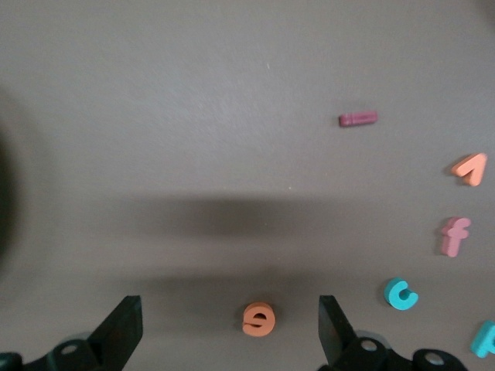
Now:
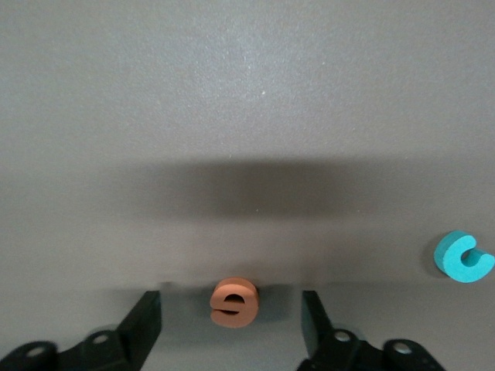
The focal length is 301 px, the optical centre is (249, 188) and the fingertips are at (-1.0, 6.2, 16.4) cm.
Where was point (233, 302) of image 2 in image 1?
[258, 318]
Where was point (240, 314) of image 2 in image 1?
[263, 326]
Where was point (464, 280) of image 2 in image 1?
[401, 308]
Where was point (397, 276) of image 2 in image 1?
[362, 305]
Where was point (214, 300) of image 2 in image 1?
[246, 316]
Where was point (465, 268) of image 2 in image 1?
[401, 301]
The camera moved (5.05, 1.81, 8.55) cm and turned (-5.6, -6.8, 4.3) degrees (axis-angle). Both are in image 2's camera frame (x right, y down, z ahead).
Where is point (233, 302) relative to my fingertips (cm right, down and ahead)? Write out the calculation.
In image 1: (258, 318)
Lens distortion: small
Corrected for the turn = (258, 318) rotated by (5.6, 6.8, -4.3) degrees = (302, 283)
Parallax in x = 302 - 233 = 69 px
Pixels from centre = 302 - 249 = 53 px
Depth = (focal length * move right - pixels from centre * move ahead) / parallax = (301 * 5.05 - 53 * 8.55) / 69 = (1520.05 - 453.15) / 69 = 1066.9 / 69 = 15.5 cm
Right of the camera = (x - centre x) * depth / focal length = (233 - 249) * 15.5 / 301 = -0.8 cm
Down from the camera = (y - centre y) * depth / focal length = (302 - 188) * 15.5 / 301 = 5.9 cm
Offset = (right, down, depth) - fingertips = (-0.8, 5.9, 15.5) - (-1.0, 6.2, 16.4) = (0.2, -0.3, -0.9) cm
Between the fingers? yes
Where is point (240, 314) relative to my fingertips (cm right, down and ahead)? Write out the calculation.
In image 1: (263, 326)
Lens distortion: small
Corrected for the turn = (263, 326) rotated by (5.6, 6.8, -4.3) degrees = (307, 291)
Parallax in x = 307 - 240 = 67 px
Pixels from centre = 307 - 249 = 58 px
Depth = (focal length * move right - pixels from centre * move ahead) / parallax = (301 * 5.05 - 58 * 8.55) / 67 = (1520.05 - 495.9) / 67 = 1024.15 / 67 = 15.3 cm
Right of the camera = (x - centre x) * depth / focal length = (240 - 249) * 15.3 / 301 = -0.5 cm
Down from the camera = (y - centre y) * depth / focal length = (314 - 188) * 15.3 / 301 = 6.4 cm
Offset = (right, down, depth) - fingertips = (-0.5, 6.4, 15.3) - (-1.0, 6.2, 16.4) = (0.5, 0.2, -1.1) cm
Between the fingers? yes
